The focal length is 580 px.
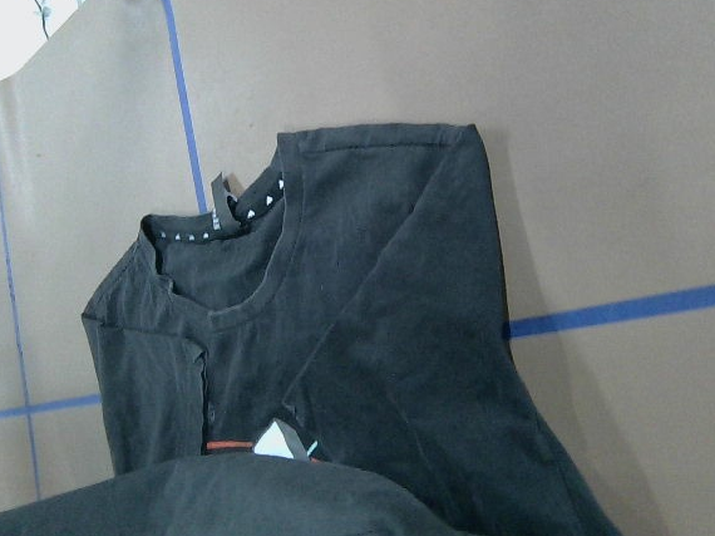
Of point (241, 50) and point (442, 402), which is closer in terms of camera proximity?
point (442, 402)

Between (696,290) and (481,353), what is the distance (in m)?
0.114

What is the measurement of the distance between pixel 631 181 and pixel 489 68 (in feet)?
0.333

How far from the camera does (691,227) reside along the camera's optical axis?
0.268 m

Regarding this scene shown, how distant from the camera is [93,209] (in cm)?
59.7

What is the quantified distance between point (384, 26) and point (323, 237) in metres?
0.143

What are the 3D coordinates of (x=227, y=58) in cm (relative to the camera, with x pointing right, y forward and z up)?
(-10.4, 46.1, 16.7)

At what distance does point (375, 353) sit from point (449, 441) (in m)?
0.071

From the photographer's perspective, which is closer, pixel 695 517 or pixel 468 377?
pixel 695 517

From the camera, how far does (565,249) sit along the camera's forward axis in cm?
30.4

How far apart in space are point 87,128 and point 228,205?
0.245 m

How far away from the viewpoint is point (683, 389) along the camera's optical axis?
0.896 feet

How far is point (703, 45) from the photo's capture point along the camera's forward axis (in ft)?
0.859

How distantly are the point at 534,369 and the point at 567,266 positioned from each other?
0.059m

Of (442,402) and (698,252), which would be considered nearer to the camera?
(698,252)

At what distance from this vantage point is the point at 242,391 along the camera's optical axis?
457 millimetres

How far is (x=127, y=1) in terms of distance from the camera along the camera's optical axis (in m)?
0.544

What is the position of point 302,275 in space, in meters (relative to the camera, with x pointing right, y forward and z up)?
(-0.039, 0.415, -0.005)

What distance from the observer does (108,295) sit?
1.869 feet

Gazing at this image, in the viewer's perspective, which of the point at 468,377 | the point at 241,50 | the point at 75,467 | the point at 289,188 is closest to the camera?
the point at 468,377

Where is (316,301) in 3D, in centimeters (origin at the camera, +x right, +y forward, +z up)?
(-2.9, 40.8, -2.4)

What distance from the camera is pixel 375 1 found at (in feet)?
1.217

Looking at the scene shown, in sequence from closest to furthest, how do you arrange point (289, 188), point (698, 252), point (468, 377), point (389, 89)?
point (698, 252) < point (468, 377) < point (389, 89) < point (289, 188)
